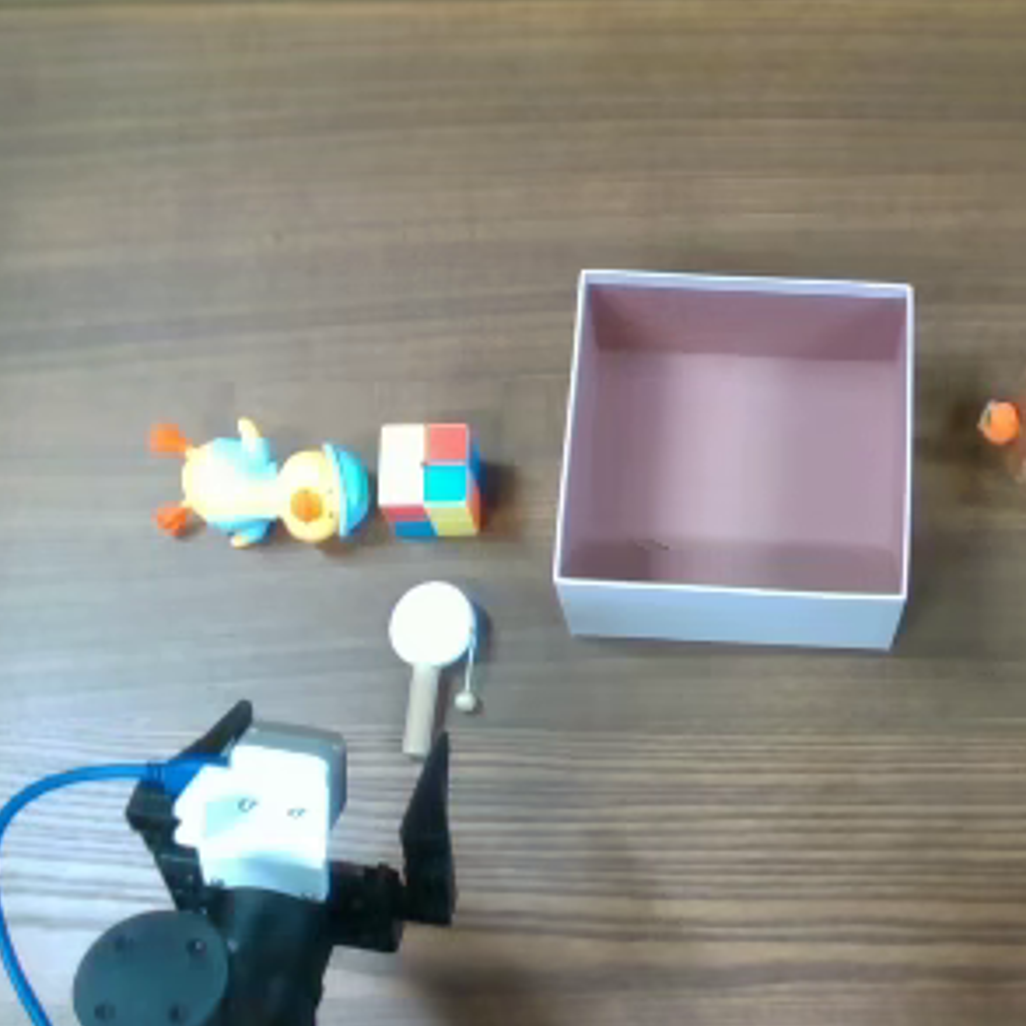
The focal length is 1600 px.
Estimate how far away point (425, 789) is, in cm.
73.4
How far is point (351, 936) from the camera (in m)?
0.732
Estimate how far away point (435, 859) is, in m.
0.719
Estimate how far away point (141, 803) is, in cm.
70.6
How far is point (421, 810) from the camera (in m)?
0.721
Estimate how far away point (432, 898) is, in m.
0.735
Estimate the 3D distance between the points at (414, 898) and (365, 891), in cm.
4.7
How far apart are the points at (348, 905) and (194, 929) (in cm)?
11.0
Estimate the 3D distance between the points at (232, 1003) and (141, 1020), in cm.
3.3
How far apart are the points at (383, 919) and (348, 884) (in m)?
0.031
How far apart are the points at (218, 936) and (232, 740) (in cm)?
18.9
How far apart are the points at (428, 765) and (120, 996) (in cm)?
19.7
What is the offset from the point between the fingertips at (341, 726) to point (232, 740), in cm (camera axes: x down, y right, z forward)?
0.6, -5.1, -0.6
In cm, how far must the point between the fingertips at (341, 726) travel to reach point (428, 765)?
5.8
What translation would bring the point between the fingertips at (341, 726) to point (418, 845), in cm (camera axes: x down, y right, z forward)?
4.9, 5.1, -6.6
